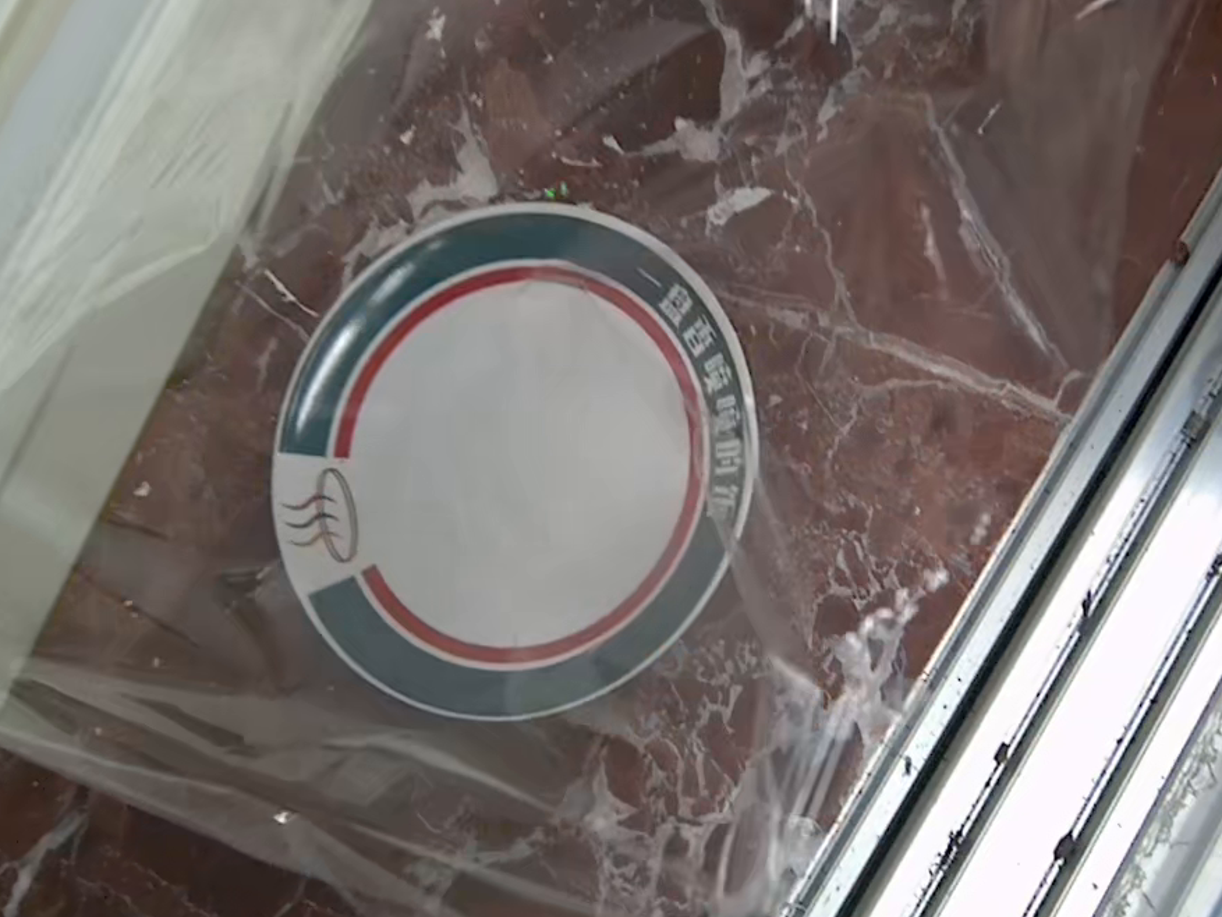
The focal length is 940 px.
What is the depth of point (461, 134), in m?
0.398
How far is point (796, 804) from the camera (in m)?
0.321
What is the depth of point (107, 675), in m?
0.359
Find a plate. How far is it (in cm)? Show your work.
Position in the image: (514, 424)
Edges: (514, 206), (514, 718)
Size in pixels = 718 - 206 = 512 px
True size ≈ 18.5 cm
Depth = focal length · true size / size in pixels = 940 · 18.5 / 512 = 34.0 cm
